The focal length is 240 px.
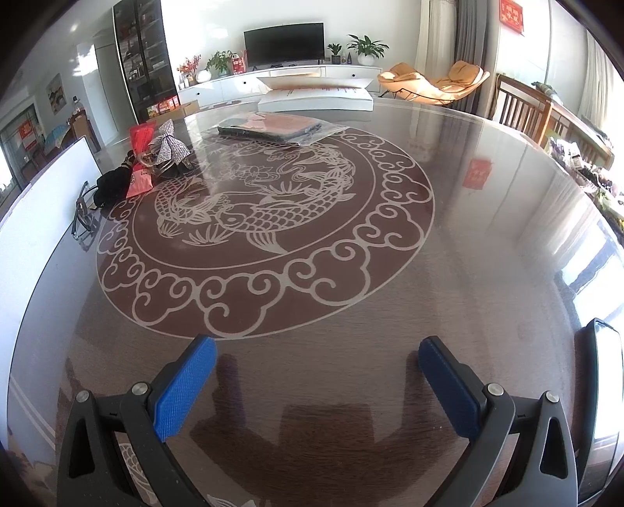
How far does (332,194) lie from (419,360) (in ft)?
0.478

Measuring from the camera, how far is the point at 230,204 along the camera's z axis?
0.195m

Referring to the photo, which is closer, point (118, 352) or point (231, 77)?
point (118, 352)

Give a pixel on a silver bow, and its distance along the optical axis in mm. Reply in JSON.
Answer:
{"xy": [171, 148], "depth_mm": 211}

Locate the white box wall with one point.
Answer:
[50, 183]

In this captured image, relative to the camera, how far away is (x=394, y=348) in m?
0.117

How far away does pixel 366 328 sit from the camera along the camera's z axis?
12.5 cm

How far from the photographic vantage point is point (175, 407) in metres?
0.062

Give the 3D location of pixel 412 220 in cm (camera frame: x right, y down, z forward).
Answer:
(7.5, -3.7, 17.5)

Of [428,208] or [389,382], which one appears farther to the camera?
[428,208]

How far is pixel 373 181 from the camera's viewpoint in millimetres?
208

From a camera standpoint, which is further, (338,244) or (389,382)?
(338,244)

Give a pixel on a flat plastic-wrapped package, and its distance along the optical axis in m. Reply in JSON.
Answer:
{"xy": [273, 128], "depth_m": 0.274}

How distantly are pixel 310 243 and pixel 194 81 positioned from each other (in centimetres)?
330.1

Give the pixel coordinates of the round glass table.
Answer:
(507, 234)

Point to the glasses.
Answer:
(84,218)

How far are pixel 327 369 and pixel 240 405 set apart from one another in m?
0.048

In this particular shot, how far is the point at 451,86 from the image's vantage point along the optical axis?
4.260ft

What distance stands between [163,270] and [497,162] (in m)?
0.425

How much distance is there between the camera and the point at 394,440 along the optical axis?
0.287 ft

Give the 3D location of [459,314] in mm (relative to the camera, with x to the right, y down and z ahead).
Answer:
(87, 28, 126)

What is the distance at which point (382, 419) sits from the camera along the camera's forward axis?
0.095m
